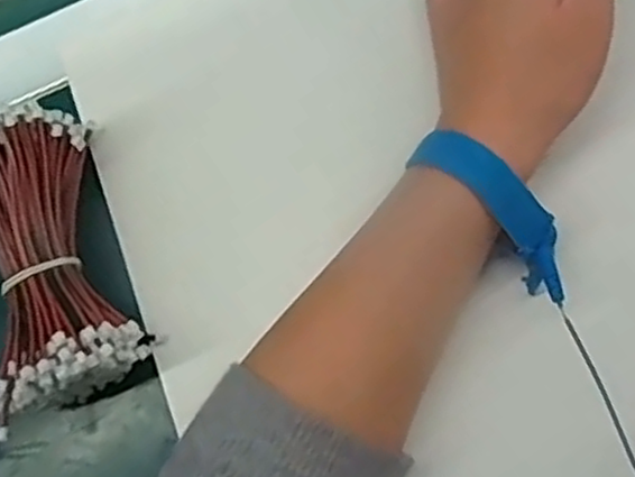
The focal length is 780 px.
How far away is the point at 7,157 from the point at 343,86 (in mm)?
180

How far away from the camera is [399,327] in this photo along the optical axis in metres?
0.319

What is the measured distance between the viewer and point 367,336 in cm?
31.8

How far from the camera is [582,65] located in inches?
11.45

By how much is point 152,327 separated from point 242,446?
9.8 centimetres

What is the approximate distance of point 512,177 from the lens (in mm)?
295

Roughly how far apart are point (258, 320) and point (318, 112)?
13.2cm

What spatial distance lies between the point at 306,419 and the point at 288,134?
191 mm

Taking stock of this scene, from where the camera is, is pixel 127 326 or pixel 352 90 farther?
pixel 352 90

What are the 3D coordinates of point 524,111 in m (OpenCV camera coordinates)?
(0.082, -0.050, 0.300)

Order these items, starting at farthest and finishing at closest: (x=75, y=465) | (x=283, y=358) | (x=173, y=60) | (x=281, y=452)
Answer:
1. (x=173, y=60)
2. (x=75, y=465)
3. (x=283, y=358)
4. (x=281, y=452)

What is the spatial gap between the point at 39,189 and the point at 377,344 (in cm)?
15.5

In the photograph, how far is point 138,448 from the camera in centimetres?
34.6

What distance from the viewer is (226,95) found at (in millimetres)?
410

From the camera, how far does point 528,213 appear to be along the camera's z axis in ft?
0.991

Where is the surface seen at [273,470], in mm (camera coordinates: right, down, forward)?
(-14, 78, 273)

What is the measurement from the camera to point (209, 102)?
0.406m

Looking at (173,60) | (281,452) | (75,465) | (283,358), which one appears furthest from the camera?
(173,60)

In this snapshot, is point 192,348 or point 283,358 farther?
point 192,348

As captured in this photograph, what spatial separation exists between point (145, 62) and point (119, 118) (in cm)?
3.4

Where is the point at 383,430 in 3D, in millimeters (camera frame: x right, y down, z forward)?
(26, 75, 313)

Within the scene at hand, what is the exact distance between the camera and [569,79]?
292mm

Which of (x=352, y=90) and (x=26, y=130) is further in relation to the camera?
(x=352, y=90)
